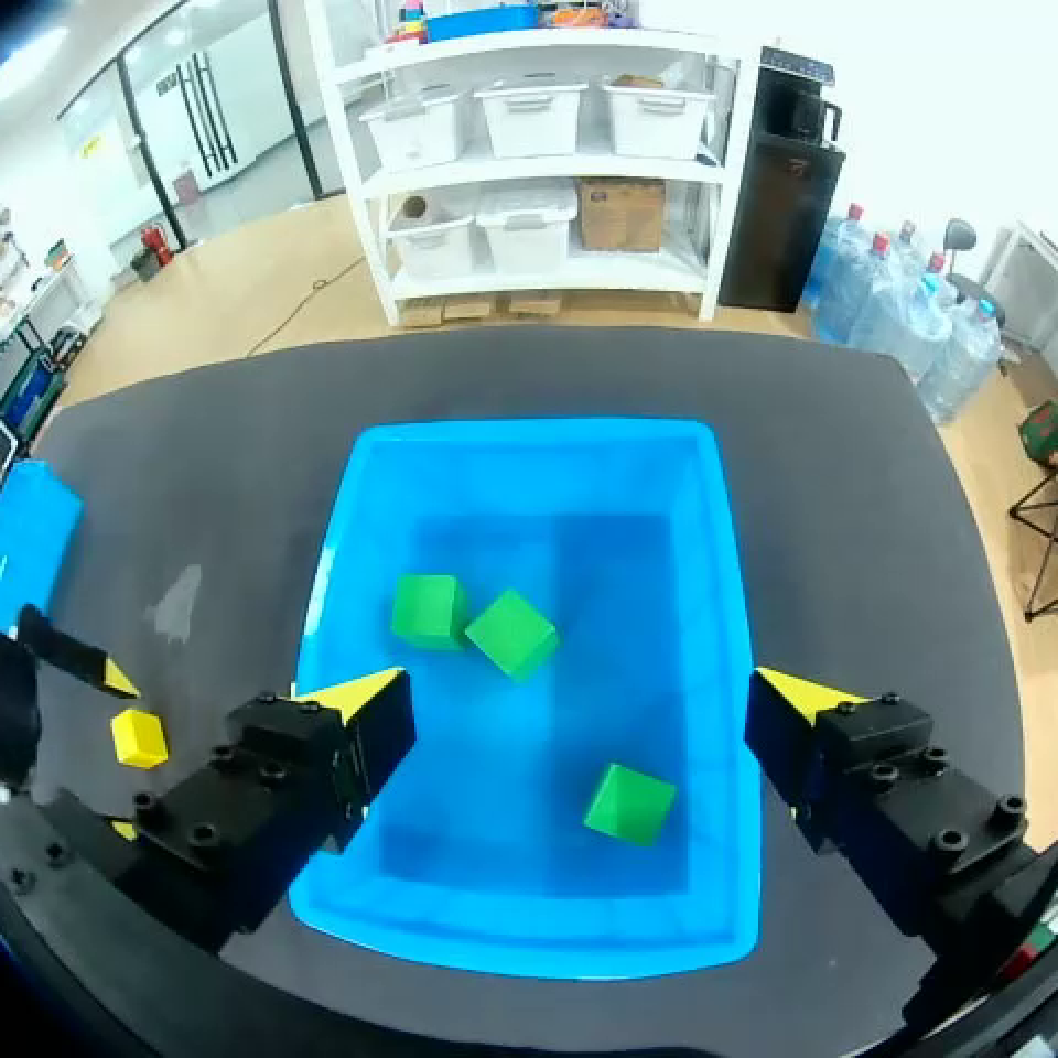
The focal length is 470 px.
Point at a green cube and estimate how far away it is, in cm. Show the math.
Position in the image: (510, 629)
Edges: (491, 658), (537, 613)
Size in the image = sqrt((537 - 491)**2 + (658 - 613)**2) = 64 px
Actual size ~ 2.8 cm
Depth = focal length * actual size / size in the image = 470 * 2.8 / 64 = 20.6 cm
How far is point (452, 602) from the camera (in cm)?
20.3
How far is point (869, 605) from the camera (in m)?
0.24
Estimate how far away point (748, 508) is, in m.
0.27
